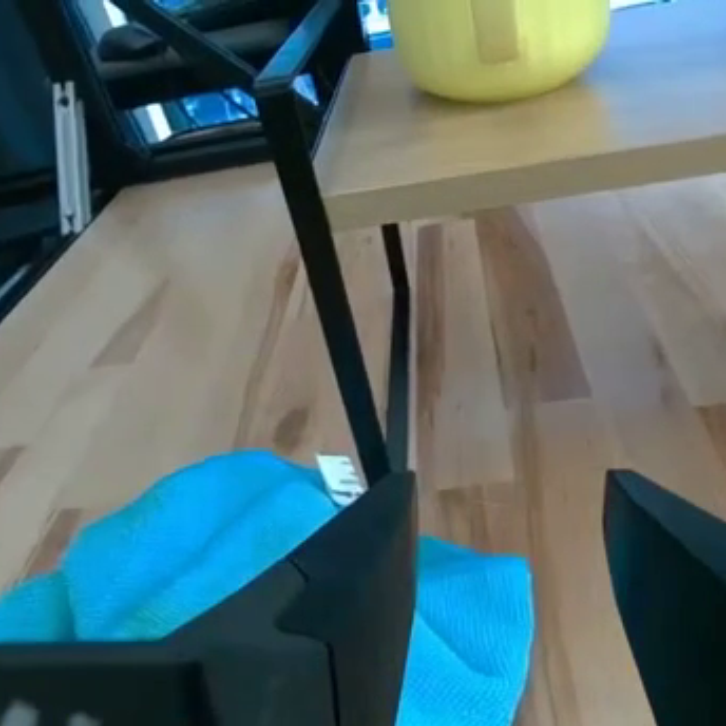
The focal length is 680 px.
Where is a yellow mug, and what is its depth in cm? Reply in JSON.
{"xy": [490, 51], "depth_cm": 21.5}
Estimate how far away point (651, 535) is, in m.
0.09
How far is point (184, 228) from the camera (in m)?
0.60
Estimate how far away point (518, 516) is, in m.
0.29
